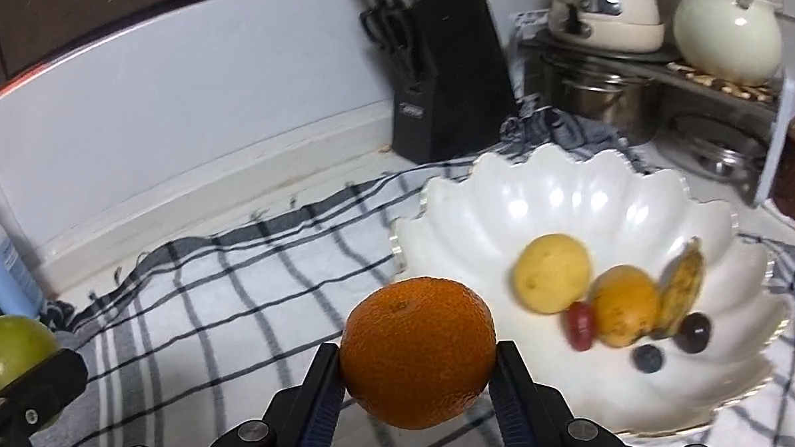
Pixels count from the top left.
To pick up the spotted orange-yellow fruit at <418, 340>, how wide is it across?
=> 4.3 cm
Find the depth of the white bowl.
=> 34.8 cm
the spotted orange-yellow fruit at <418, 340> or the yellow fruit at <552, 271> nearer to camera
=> the spotted orange-yellow fruit
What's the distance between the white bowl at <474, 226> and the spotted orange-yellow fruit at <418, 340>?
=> 25.5 cm
